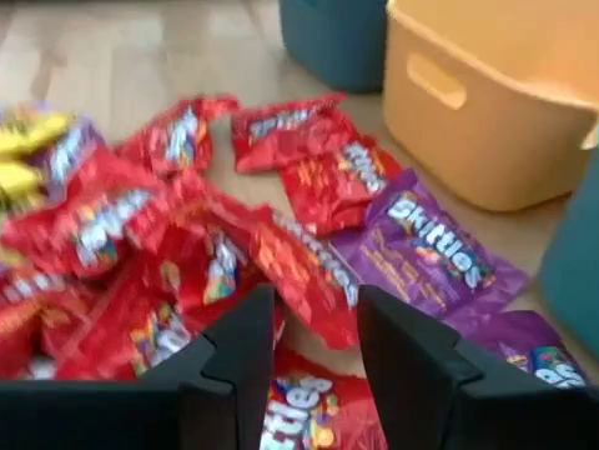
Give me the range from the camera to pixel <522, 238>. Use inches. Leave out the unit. 8.9
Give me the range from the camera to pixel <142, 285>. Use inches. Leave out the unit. 6.2
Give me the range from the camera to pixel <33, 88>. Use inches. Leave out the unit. 11.7
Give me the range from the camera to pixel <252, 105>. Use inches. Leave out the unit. 11.9
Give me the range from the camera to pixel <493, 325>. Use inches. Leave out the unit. 6.9
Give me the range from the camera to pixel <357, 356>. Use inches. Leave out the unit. 6.6
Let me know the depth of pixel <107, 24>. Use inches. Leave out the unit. 15.5
